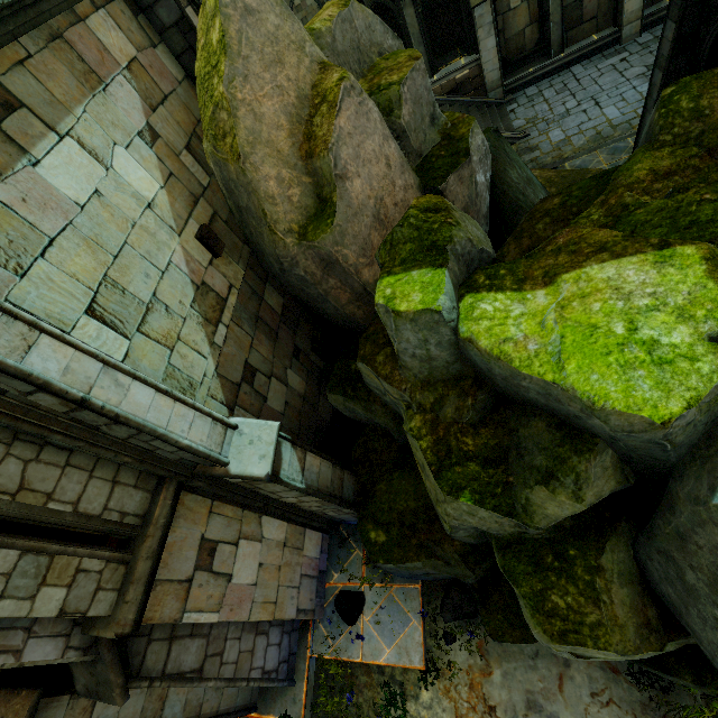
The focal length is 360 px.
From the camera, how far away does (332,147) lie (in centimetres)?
517

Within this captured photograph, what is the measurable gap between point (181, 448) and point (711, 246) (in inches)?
234

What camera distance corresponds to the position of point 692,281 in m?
3.35

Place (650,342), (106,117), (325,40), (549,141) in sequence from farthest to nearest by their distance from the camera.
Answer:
(549,141) → (325,40) → (106,117) → (650,342)

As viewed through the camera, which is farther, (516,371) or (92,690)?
(92,690)

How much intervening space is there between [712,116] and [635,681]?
7.80 metres

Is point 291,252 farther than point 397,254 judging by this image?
Yes

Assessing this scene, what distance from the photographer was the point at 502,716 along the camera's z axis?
17.6ft

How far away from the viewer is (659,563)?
387cm

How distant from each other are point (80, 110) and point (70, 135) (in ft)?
1.63

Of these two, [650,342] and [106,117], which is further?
[106,117]

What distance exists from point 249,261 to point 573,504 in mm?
6811

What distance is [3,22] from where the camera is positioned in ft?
13.2

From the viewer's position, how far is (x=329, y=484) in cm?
609

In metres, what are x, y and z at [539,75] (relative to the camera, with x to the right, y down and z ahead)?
(9.18, -14.44, 18.30)

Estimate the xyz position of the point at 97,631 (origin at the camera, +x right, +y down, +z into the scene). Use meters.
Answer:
(-2.83, 2.94, 3.88)

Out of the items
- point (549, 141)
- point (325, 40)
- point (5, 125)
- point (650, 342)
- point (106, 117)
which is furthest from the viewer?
point (549, 141)

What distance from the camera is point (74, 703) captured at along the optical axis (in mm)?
4660

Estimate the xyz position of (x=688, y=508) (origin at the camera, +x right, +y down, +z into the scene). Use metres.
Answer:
(3.14, 1.43, 3.42)

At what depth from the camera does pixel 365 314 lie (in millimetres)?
6375

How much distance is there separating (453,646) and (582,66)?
24197 millimetres

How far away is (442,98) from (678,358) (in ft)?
68.3

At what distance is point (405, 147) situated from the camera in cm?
641
